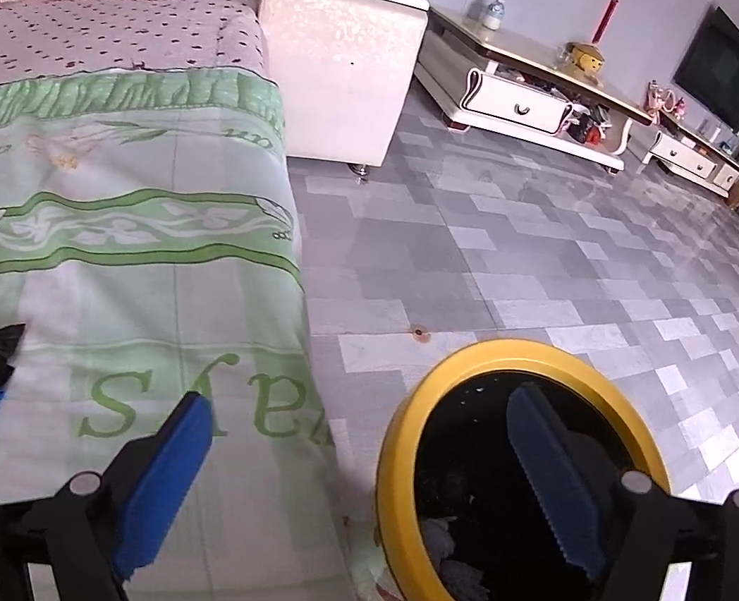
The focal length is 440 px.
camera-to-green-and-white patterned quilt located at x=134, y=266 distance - 12.6 inches
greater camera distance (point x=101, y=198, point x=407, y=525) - point x=101, y=198
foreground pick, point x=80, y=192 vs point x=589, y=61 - point x=80, y=192
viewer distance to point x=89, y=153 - 15.8 inches
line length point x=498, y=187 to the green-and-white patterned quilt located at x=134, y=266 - 61.7 inches
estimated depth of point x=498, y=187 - 64.9 inches
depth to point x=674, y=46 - 90.8 inches
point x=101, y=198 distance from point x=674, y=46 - 148.7 inches
